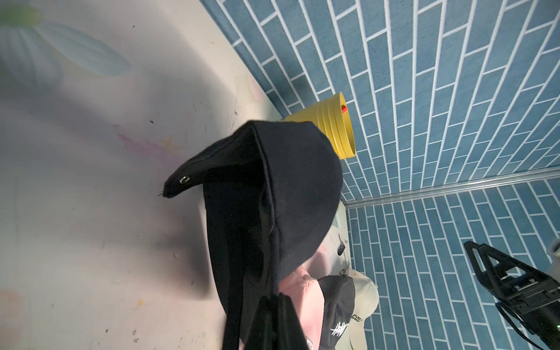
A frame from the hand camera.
The z-distance from the camera to point (212, 89) is 30.0 cm.
The distance from the camera to point (393, 254) comes out to 89.3 cm.
The nearer to the camera, of point (192, 62) and point (501, 44), is point (192, 62).
Between point (267, 91) and point (131, 149), the one that lies farther from the camera is point (267, 91).
Point (296, 339) appears at a camera distance of 6.7 cm.
Measured point to point, point (296, 339) and point (393, 254) are 101.5 cm apart.
The Euclidean distance from point (192, 62) to point (501, 44) measures 57.0 cm.
